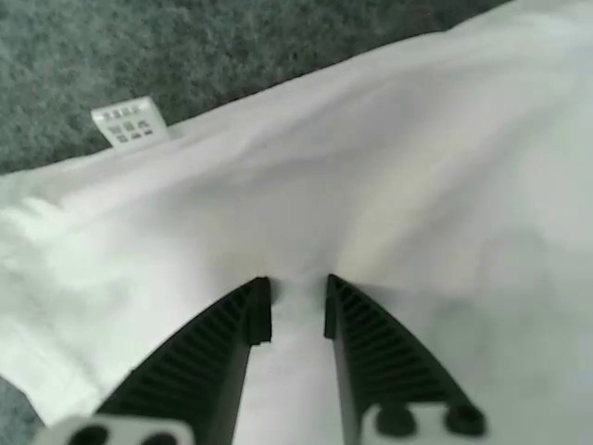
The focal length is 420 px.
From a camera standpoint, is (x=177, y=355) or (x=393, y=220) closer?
(x=177, y=355)

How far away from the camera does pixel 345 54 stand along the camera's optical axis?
11.1cm

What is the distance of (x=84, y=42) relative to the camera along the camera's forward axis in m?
0.106

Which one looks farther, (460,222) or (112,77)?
(460,222)

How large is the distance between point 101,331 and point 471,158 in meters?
0.123

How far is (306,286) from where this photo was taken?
0.132 metres

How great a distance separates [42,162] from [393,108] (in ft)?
0.329

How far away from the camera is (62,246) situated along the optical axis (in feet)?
0.398

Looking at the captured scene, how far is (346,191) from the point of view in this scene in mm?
126

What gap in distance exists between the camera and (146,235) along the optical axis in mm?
128

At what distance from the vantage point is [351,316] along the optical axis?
0.369 feet

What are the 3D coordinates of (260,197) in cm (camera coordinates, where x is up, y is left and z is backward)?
(0.8, 1.0, -12.5)

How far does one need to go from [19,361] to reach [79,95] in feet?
0.277

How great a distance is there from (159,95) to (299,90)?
0.122 feet

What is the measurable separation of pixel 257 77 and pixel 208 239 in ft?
0.160

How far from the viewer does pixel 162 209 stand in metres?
0.126

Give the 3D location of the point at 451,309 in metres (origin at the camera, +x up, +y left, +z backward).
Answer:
(-0.027, -0.050, -0.135)

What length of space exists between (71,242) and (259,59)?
7.5 centimetres

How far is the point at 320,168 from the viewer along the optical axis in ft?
0.404

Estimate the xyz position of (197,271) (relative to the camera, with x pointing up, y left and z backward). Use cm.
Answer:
(-1.4, 3.0, -12.8)
